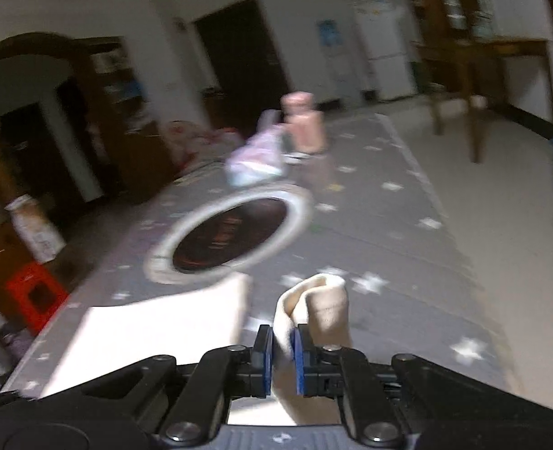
how much further back is pixel (122, 177) compared to pixel (491, 40)
Answer:
2.21 m
Is pixel (104, 346) in excess of 0.2 m from the lens? Yes or no?
Answer:
Yes
depth check: pixel (80, 48) beyond pixel (113, 51)? Yes or no?
Answer:
No
In this picture, how far from the camera is pixel (73, 214)?
Answer:
4.36 m
Tell me how far it is between pixel (80, 48) and pixel (104, 346).
Answer:
3.98 m
What distance is pixel (549, 192) from the camera at?
Answer:
1.38 m
